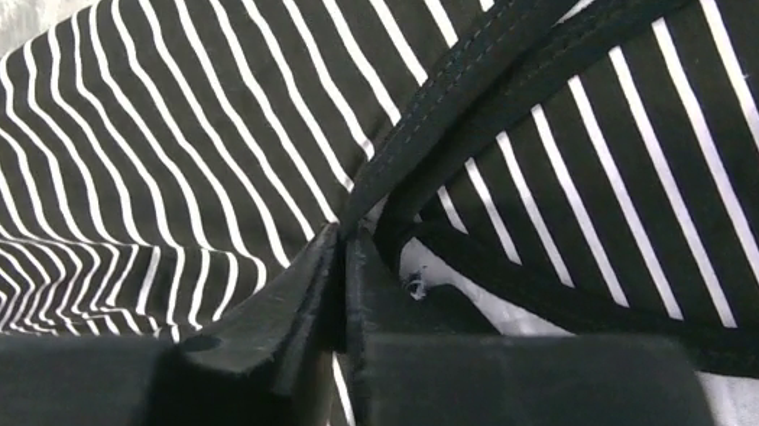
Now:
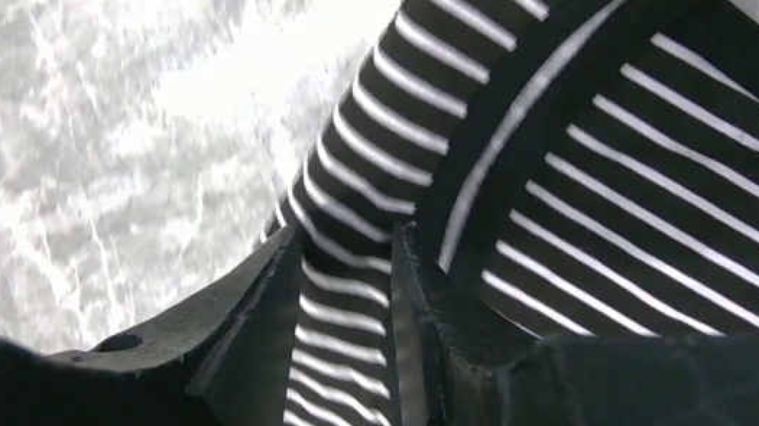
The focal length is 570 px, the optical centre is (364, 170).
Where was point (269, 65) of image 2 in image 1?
out of view
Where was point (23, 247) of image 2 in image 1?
out of view
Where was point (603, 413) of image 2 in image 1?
on the gripper
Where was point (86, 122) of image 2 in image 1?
out of view
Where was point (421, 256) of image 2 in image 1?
on the gripper
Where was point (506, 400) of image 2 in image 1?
on the gripper
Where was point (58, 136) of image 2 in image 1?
out of view
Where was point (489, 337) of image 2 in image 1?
on the gripper
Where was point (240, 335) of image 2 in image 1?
on the gripper
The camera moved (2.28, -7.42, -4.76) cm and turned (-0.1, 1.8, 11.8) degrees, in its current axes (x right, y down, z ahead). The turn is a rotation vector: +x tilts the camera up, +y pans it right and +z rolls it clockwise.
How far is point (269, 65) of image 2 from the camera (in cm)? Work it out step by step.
Match in image 1: out of view, so can't triangulate
Estimated depth ~ 16.0 cm
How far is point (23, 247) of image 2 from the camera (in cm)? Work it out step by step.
Match in image 1: out of view, so can't triangulate
Estimated depth ~ 21.1 cm
